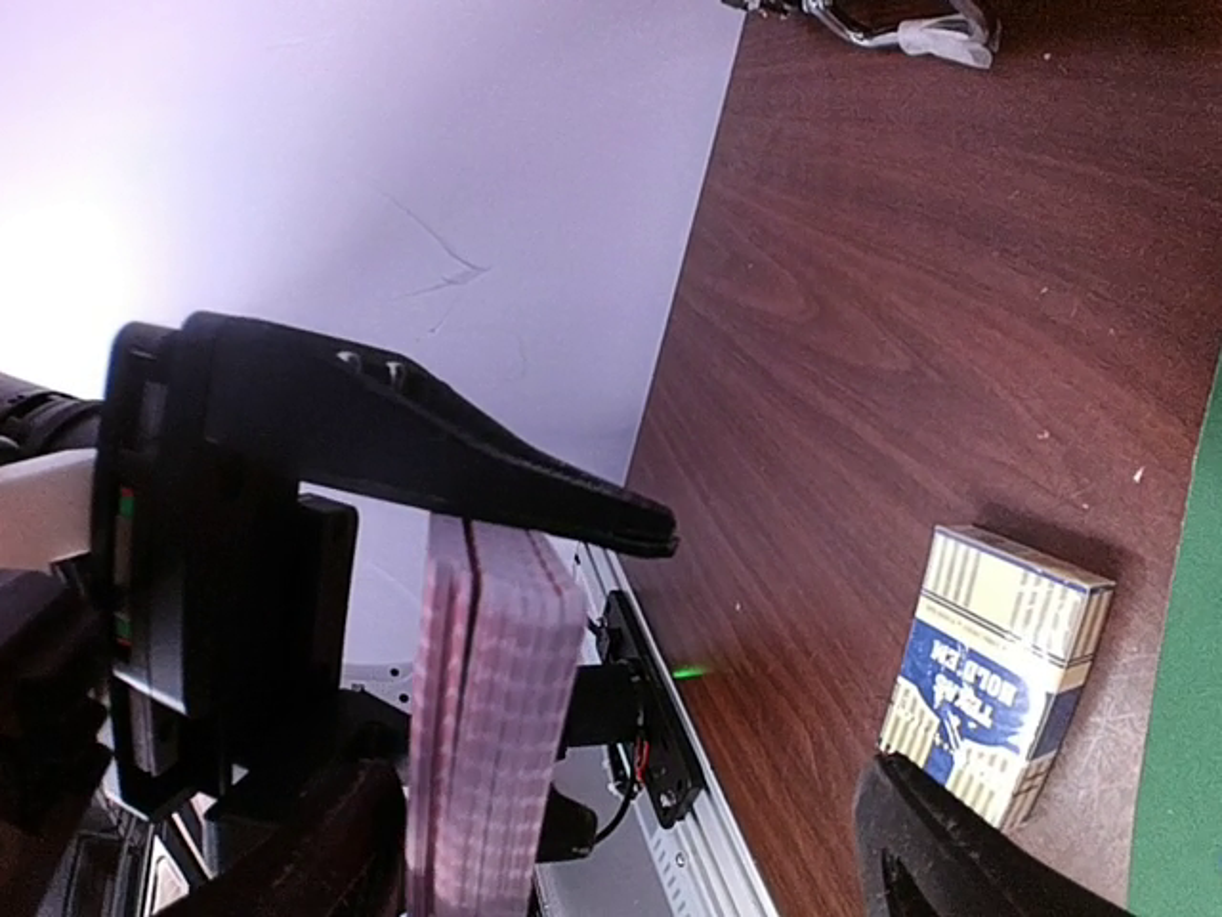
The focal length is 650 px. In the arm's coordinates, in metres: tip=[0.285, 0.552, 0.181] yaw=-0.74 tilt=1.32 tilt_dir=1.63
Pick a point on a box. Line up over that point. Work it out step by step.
Box: at (1007, 625)
Spot straight below the gripper: (1134, 686)
Error right in the picture ≈ -0.034 m
Error up in the picture ≈ 0.025 m
Picture right, in the arm's axes = (cos(yaw), sin(yaw)) = (cos(-0.74), sin(-0.74)) = (0.738, -0.674)
Picture up, in the arm's axes = (-sin(yaw), cos(yaw)) = (0.674, 0.738)
Move = error right × picture right + error up × picture up = -0.034 × (0.738, -0.674) + 0.025 × (0.674, 0.738) = (-0.008, 0.041) m
New position = tip + move = (0.285, 0.552) + (-0.008, 0.041) = (0.277, 0.593) m
Distance to move = √((-0.008)² + 0.041²) = 0.042 m
Lined up already (within 0.02 m)? 0.042 ≥ 0.02, so no
